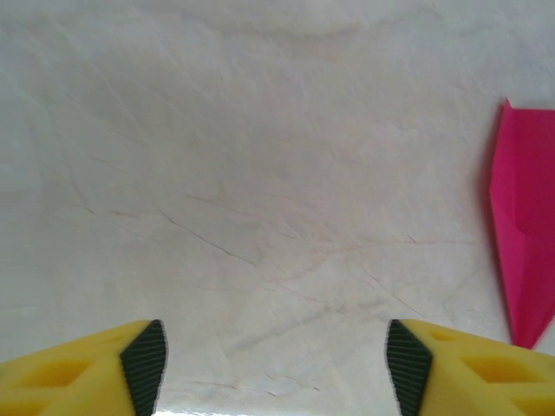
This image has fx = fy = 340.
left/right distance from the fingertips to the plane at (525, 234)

right: 194 mm

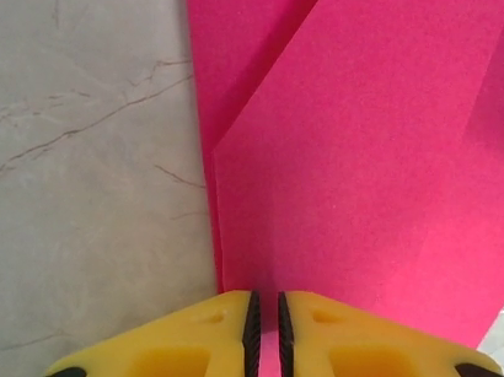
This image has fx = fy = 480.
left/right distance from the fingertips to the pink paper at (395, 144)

right: 25 mm

